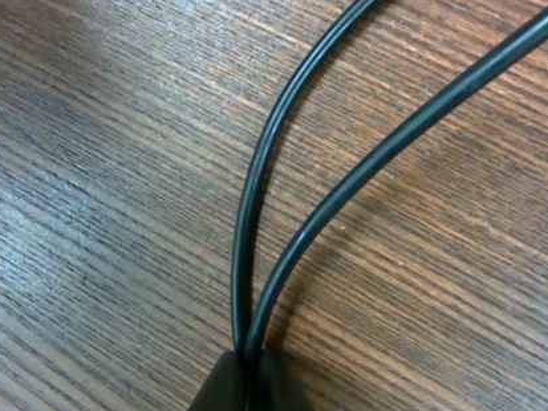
What's the camera depth reading for point (41,361)?
Answer: 10.9 cm
camera to point (154,194) distance pls
Answer: 9.7 cm
How far are point (197,186) and point (41,361) from each other?
Answer: 6.4 cm
For this image, determine the depth of point (378,239).
Answer: 8.8 cm
Find the distance between point (369,369) and point (92,3).
Answer: 10.1 cm
If I'm looking through this camera, how far away is point (369,369)?
Answer: 9.2 cm
Say whether point (372,13) is located less than 4 cm from the camera that shot this. Yes or no?
Answer: no
